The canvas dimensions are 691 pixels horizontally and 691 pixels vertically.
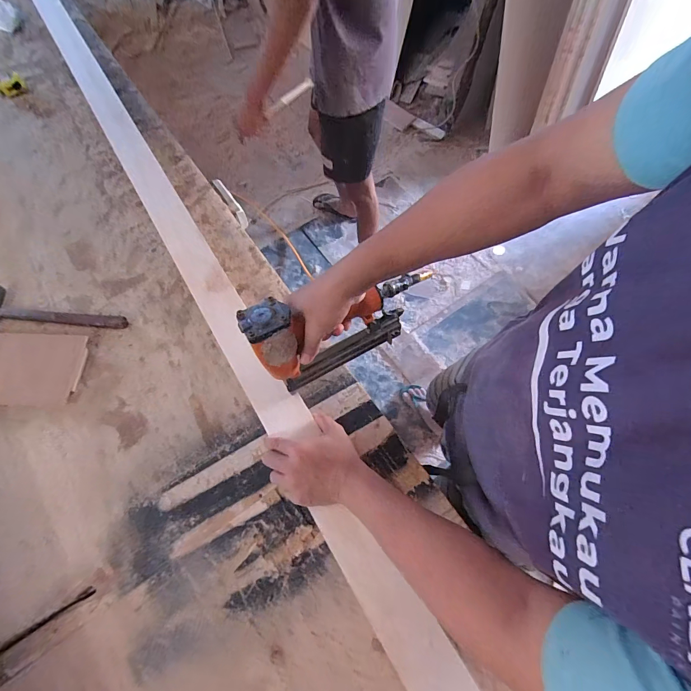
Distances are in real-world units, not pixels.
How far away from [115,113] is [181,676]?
1115mm

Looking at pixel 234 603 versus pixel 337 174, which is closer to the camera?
pixel 234 603

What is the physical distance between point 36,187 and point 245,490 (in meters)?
0.844

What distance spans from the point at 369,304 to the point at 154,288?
0.466m

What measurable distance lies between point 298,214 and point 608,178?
5.785ft

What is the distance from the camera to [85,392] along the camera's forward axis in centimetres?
60.3

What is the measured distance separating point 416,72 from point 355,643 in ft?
9.495

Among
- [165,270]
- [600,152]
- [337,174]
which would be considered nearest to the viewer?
[600,152]

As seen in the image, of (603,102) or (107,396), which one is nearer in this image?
(603,102)

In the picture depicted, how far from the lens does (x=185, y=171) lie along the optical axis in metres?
0.833

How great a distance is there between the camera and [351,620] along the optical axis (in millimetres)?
473

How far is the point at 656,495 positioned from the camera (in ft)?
0.587

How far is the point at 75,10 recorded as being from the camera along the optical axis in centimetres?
111.1

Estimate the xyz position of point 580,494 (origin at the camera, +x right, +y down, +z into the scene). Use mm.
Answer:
(158, 101, 230)

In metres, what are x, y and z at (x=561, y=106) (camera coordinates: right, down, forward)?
(1.210, -1.338, 1.910)

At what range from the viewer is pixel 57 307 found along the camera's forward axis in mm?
668

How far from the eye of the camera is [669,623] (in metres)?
0.166

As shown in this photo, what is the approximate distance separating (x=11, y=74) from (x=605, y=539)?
61.66 inches

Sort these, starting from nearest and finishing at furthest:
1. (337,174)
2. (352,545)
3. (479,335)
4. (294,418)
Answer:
(352,545) < (294,418) < (337,174) < (479,335)

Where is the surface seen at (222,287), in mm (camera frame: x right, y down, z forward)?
(-234, -110, 647)

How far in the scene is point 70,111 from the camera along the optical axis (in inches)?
35.62

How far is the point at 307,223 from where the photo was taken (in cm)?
180.1
